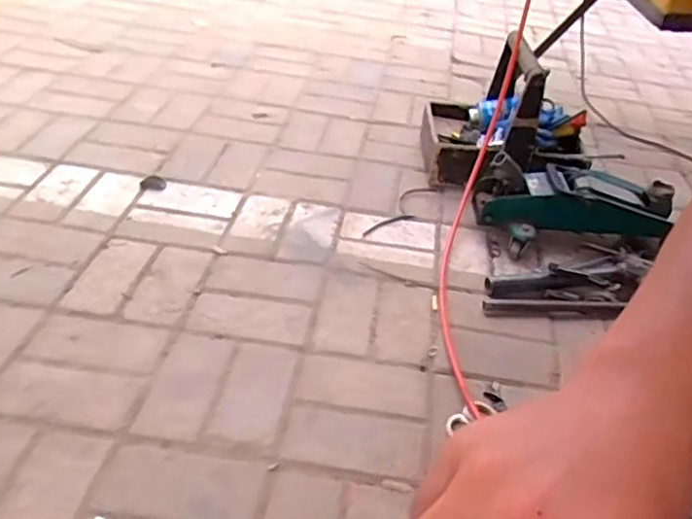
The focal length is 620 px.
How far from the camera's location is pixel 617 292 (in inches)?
41.83

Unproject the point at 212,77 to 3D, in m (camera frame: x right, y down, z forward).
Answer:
(-0.328, -0.450, 1.558)

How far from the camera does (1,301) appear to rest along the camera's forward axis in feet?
3.166

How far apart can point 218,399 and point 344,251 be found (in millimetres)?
372

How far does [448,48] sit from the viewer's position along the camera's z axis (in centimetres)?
181.3

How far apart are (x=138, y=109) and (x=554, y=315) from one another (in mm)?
1028

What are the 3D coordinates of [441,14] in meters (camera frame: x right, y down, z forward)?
(0.315, -0.804, 2.019)

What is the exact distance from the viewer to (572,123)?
127.5 centimetres

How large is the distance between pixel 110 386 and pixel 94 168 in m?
0.556

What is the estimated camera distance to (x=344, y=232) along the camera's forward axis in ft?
3.865

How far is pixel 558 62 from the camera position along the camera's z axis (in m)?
1.830

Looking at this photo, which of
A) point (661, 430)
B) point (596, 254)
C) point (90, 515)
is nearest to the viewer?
point (661, 430)

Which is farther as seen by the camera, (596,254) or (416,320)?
(596,254)

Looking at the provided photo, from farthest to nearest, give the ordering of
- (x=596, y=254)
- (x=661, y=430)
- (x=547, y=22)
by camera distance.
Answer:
(x=547, y=22) → (x=596, y=254) → (x=661, y=430)

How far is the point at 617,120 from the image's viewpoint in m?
1.582

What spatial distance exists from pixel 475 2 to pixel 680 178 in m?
1.063

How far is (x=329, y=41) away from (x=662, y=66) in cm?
98.9

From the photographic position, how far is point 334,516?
762mm

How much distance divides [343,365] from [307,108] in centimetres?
78.0

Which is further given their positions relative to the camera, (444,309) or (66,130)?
(66,130)

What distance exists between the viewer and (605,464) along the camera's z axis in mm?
205

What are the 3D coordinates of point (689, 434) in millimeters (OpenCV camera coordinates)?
(125, 64, 218)

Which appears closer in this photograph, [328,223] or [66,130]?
[328,223]
